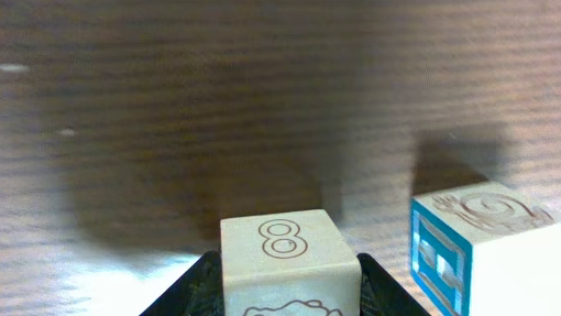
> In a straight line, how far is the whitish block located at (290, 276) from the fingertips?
0.019 meters
